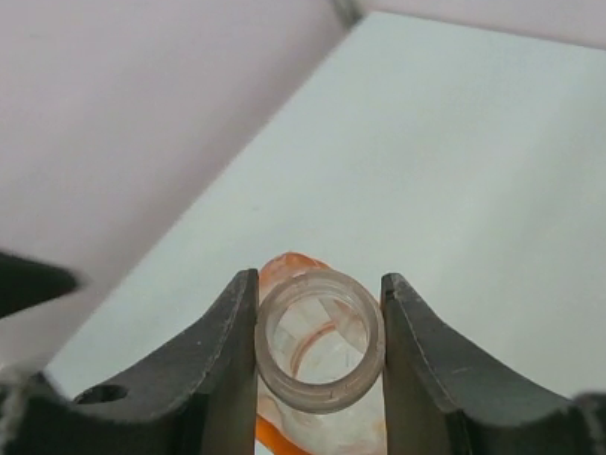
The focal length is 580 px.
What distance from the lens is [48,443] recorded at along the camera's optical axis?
4.3cm

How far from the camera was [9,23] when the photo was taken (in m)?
0.645

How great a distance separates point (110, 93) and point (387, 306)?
70.0cm

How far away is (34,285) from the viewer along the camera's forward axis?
1.025 ft

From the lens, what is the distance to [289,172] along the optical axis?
0.772m

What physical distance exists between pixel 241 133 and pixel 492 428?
0.884 metres

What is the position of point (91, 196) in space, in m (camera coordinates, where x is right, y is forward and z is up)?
(-0.281, 0.785, 0.042)

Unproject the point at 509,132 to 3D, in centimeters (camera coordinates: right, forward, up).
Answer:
(23.5, 65.0, 10.8)

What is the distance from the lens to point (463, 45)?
2.530 feet

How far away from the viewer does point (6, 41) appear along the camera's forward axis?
64.9 centimetres

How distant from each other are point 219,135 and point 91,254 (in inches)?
9.90

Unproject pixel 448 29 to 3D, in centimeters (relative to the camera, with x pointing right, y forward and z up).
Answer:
(20.5, 80.3, 27.8)

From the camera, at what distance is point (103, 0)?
2.297 ft

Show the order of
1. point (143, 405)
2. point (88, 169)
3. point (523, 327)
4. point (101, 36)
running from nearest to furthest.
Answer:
1. point (143, 405)
2. point (523, 327)
3. point (101, 36)
4. point (88, 169)

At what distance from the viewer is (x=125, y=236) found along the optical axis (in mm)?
843

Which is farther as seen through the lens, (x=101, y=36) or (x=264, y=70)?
(x=264, y=70)

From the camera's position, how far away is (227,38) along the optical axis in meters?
0.829

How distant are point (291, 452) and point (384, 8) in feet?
2.795

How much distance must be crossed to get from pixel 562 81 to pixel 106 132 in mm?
568

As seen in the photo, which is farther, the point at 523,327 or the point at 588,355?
the point at 523,327

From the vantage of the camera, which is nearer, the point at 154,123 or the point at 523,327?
the point at 523,327

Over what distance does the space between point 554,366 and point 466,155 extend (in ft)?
0.869

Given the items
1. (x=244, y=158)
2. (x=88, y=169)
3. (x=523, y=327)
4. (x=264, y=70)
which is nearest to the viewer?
(x=523, y=327)
